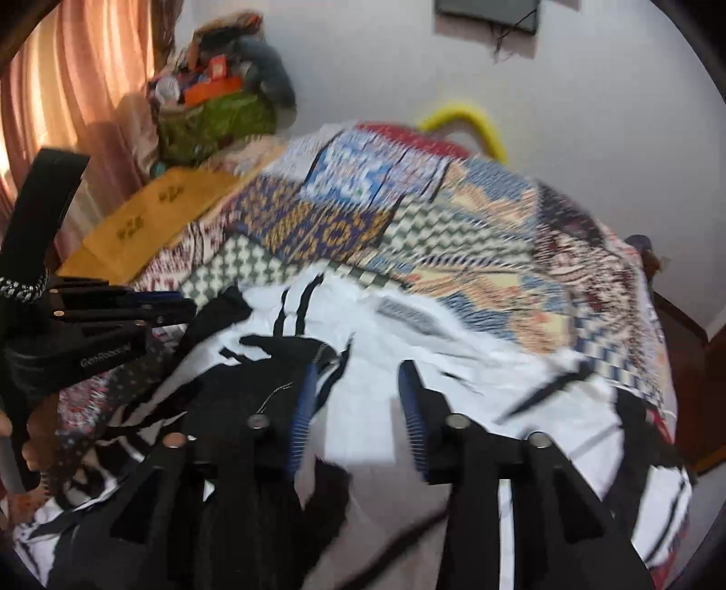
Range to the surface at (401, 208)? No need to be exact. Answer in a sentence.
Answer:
The camera's distance to the surface at (401, 208) comes out to 368 millimeters.
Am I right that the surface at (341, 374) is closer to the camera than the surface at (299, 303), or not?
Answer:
yes
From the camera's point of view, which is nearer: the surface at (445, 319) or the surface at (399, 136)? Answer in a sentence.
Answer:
Of the surface at (445, 319) and the surface at (399, 136), the camera is closer to the surface at (445, 319).
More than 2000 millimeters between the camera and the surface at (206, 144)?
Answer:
no
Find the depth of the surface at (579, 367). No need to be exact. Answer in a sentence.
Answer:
The camera's distance to the surface at (579, 367) comes out to 153 millimeters.
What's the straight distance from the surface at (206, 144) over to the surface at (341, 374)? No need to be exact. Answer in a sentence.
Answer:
The surface at (341, 374) lies at a distance from the surface at (206, 144) of about 1401 millimeters.
